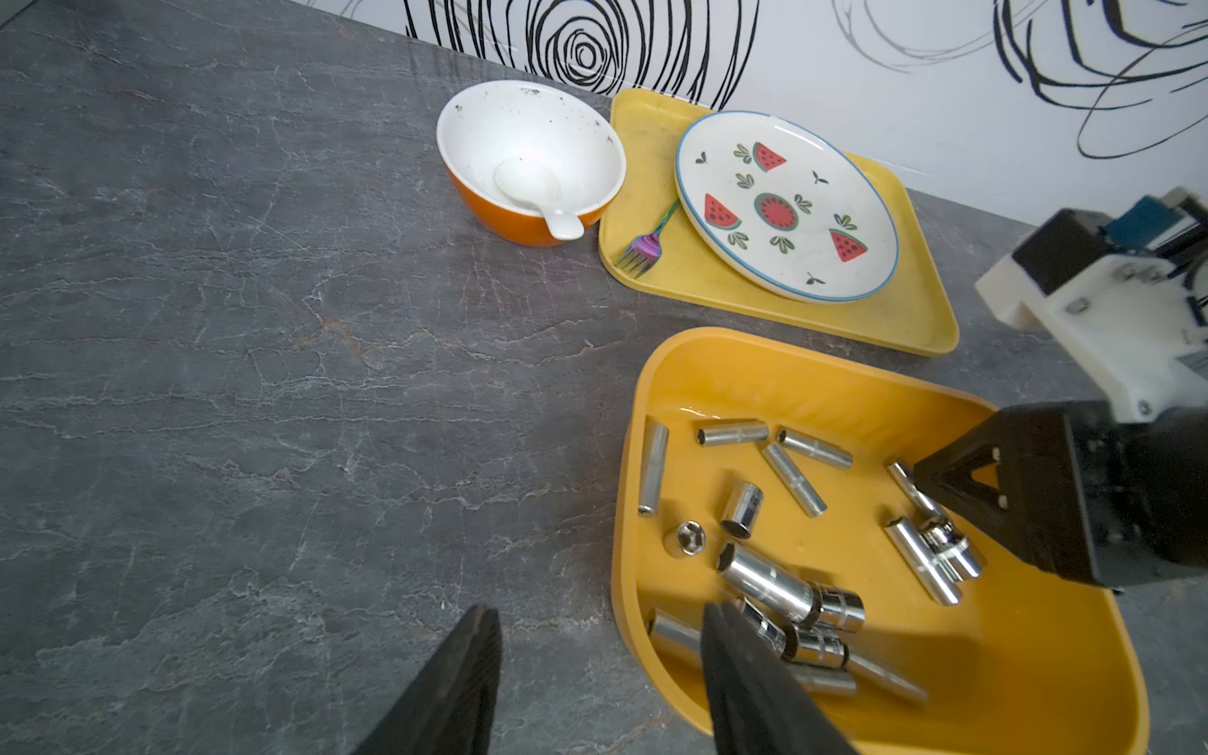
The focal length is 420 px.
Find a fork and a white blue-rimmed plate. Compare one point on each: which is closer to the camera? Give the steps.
Fork: pixel (643, 253), depth: about 31.3 cm
White blue-rimmed plate: pixel (786, 208), depth: about 37.1 cm
Depths: 31.3 < 37.1
Answer: fork
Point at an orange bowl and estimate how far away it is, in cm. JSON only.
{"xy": [501, 119], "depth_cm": 29.2}
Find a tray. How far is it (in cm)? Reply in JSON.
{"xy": [1021, 659], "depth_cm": 22.5}
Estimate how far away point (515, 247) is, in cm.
29.8
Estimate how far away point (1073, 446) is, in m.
0.165
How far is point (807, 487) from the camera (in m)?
0.253
